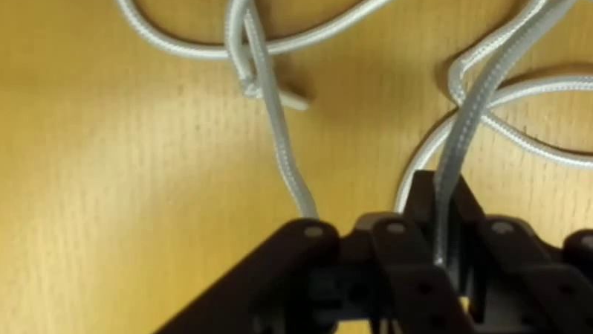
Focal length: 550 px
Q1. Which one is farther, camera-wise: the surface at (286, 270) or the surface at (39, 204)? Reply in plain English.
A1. Comparing how far the surface at (286, 270) and the surface at (39, 204) are from the camera, the farther is the surface at (39, 204).

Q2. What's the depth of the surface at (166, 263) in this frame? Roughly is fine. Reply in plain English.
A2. The distance from the camera to the surface at (166, 263) is 27 centimeters.

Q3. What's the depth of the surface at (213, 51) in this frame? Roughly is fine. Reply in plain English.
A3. The surface at (213, 51) lies at roughly 23 centimeters from the camera.

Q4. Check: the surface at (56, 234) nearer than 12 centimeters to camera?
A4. no

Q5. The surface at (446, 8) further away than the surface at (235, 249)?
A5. no

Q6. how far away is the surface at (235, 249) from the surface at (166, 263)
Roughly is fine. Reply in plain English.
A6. The actual distance between the surface at (166, 263) and the surface at (235, 249) is close to 3 centimeters.

